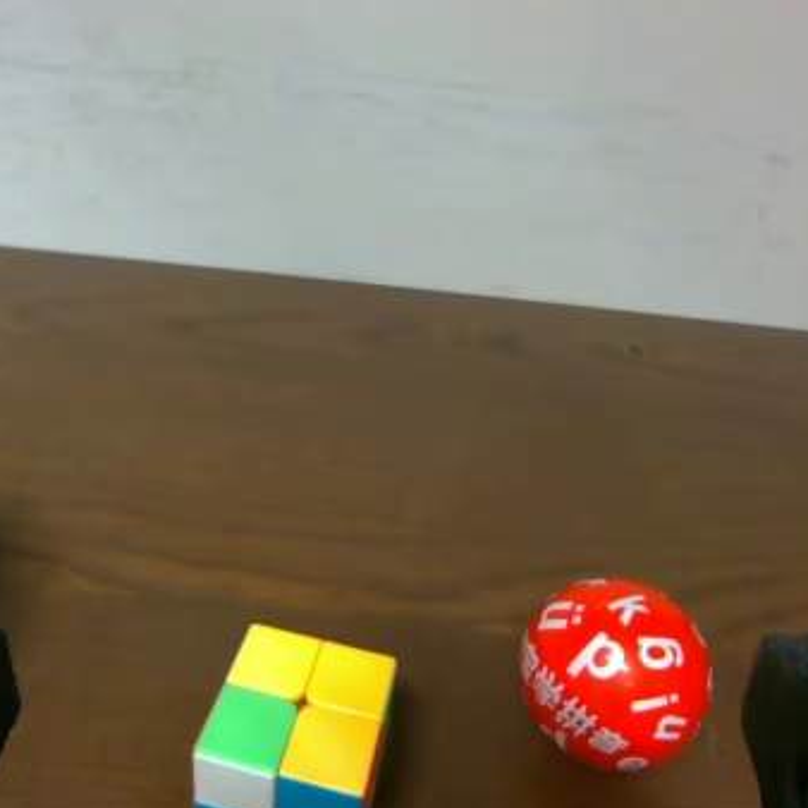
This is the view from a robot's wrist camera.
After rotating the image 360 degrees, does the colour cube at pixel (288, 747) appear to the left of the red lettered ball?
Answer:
Yes
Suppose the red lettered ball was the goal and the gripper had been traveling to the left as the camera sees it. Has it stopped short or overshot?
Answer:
Overshot
